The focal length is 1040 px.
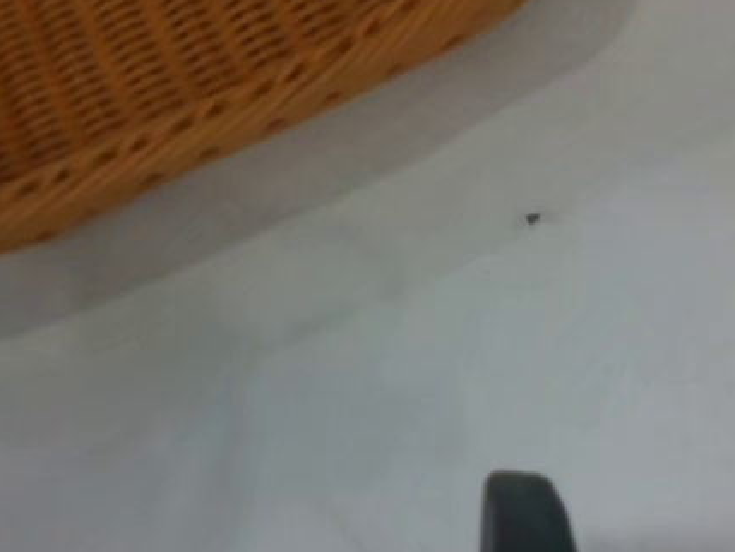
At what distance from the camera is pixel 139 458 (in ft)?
1.207

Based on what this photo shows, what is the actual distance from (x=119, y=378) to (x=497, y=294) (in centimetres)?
14.1

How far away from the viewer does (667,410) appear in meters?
0.333

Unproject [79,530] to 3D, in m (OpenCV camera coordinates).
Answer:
(-0.102, 0.090, 0.365)

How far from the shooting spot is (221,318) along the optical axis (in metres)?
0.377

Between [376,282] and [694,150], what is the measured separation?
115mm

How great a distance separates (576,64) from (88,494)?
231 millimetres

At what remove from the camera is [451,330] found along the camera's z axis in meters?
0.356

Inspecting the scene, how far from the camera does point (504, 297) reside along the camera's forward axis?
1.164ft

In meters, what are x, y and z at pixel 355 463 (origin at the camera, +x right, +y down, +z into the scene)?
(-0.004, 0.063, 0.350)

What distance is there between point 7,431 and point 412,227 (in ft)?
0.550

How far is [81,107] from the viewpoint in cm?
39.7

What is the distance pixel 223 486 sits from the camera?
0.358 m

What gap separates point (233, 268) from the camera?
0.381 metres

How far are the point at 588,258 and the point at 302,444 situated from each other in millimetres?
115

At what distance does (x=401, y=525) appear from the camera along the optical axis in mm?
341

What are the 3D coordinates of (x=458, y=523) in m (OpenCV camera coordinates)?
(0.029, 0.080, 0.337)

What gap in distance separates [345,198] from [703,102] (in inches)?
4.94
